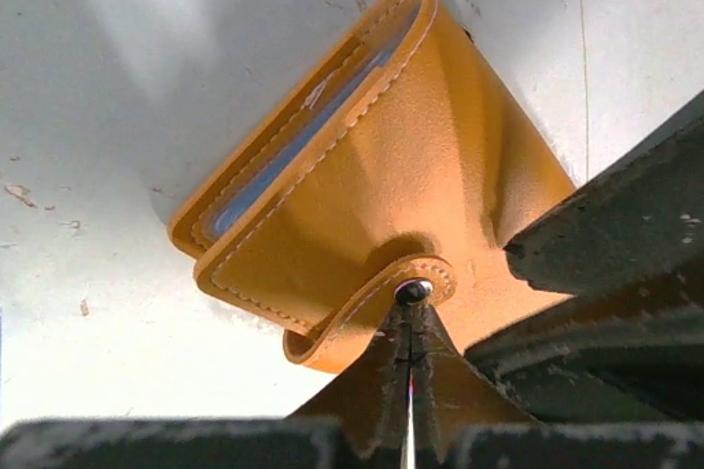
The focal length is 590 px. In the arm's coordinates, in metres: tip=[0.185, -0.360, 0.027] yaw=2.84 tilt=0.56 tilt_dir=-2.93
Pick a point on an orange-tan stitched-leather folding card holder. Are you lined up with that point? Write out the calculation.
Orange-tan stitched-leather folding card holder: pixel (383, 181)
Going straight down, the gripper lands at: (379, 278)
Offset right in the picture ≈ -0.005 m
Offset up in the picture ≈ 0.039 m
Picture right, in the arm's axes = (cos(yaw), sin(yaw)) = (cos(2.84), sin(2.84)) = (-0.955, 0.297)
Picture up, in the arm's axes = (-sin(yaw), cos(yaw)) = (-0.297, -0.955)
Move = offset right × picture right + offset up × picture up = -0.005 × (-0.955, 0.297) + 0.039 × (-0.297, -0.955) = (-0.007, -0.039) m
Target = tip + move = (0.185, -0.360) + (-0.007, -0.039) = (0.178, -0.399) m
Distance to move = √((-0.007)² + (-0.039)²) = 0.040 m
Lined up (within 0.02 m)? 0.040 ≥ 0.02, so no
